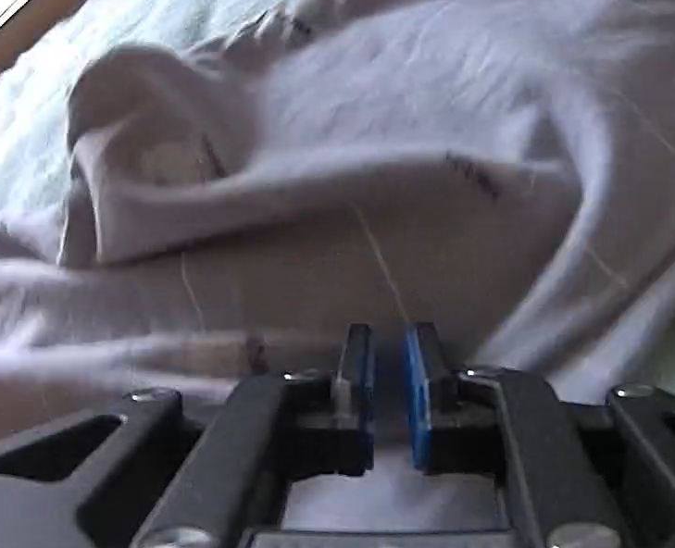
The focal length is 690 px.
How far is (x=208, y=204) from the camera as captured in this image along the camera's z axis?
194 mm

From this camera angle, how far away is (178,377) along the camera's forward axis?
0.187 meters

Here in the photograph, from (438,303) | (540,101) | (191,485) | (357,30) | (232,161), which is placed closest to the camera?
(191,485)

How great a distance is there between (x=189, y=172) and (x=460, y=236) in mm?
89

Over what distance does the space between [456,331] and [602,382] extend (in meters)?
0.038

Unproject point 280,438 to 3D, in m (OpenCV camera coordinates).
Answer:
(-0.008, 0.023, 0.093)

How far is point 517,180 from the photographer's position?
173 millimetres

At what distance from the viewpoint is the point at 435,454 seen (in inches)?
3.89

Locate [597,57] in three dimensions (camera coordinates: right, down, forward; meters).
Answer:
(0.079, -0.065, 0.192)

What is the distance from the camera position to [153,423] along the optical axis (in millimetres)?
90

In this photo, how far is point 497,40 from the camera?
0.216 meters

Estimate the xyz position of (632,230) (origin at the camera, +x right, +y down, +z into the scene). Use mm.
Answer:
(72, -9, 157)

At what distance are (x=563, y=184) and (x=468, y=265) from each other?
0.106 ft

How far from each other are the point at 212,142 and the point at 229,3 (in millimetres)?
154

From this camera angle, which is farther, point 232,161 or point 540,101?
point 232,161

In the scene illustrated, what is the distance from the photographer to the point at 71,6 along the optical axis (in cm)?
49.1

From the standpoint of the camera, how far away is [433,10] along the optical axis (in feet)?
0.791

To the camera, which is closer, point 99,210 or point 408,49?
point 99,210

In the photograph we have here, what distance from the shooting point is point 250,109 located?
9.67 inches

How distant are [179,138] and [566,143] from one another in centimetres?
11.9

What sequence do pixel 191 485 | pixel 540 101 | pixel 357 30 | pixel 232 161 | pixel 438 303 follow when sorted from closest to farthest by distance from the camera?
pixel 191 485 → pixel 438 303 → pixel 540 101 → pixel 232 161 → pixel 357 30

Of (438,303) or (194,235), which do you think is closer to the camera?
(438,303)

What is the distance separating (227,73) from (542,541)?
228 mm
